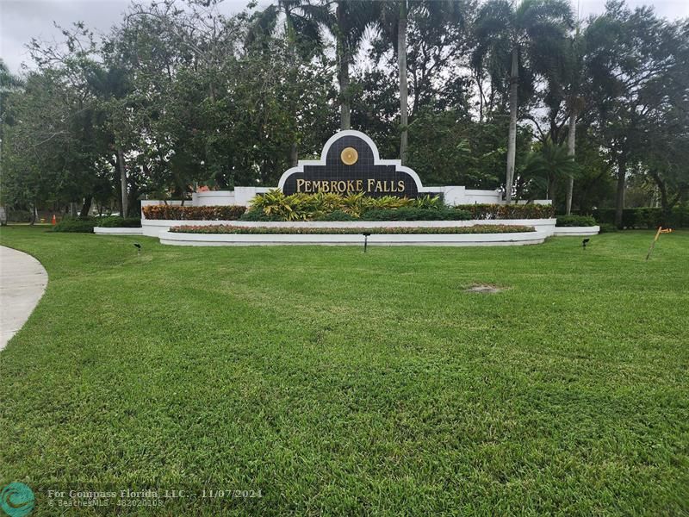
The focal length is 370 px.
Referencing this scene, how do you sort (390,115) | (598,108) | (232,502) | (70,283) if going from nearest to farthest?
1. (232,502)
2. (70,283)
3. (598,108)
4. (390,115)

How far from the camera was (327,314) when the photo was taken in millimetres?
4457

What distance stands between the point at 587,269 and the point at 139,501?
7797 millimetres

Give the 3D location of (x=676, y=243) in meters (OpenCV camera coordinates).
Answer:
(11.06, -0.50, 12.37)

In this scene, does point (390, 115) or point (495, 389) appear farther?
point (390, 115)

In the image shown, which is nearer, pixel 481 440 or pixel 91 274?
pixel 481 440

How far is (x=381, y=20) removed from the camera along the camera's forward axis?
1905cm

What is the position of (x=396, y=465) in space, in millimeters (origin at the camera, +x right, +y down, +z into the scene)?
(281, 1118, 2004)

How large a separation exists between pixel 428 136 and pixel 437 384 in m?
19.7

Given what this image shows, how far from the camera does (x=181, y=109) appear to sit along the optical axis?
56.5 ft

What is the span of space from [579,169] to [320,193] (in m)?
12.4

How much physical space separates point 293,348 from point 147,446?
4.78ft

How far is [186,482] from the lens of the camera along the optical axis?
1.93m

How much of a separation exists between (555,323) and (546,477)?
2487mm

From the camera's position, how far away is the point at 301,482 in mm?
1908

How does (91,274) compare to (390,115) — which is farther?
(390,115)

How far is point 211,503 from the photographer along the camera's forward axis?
181 centimetres

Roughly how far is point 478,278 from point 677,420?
4.09 meters

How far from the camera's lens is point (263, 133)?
17594mm

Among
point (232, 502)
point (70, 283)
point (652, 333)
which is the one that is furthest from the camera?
point (70, 283)

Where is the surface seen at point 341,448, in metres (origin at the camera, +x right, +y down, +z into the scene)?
(-0.02, 1.09, 2.13)

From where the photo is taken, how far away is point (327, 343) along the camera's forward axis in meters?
3.55

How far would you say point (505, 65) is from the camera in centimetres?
1789
